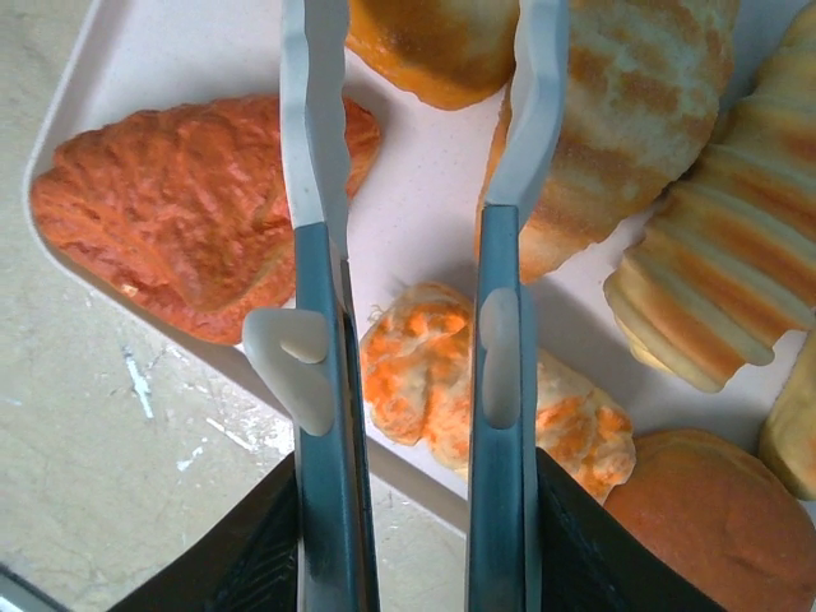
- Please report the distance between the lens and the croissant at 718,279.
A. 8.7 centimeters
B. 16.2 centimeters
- B
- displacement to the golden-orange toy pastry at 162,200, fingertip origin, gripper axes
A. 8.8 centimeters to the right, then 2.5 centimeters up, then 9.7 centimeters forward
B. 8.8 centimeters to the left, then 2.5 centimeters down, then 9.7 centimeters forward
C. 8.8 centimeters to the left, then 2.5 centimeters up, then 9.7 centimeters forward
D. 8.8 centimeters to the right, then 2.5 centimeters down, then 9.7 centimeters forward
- C
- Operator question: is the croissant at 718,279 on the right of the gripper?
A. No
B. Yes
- B
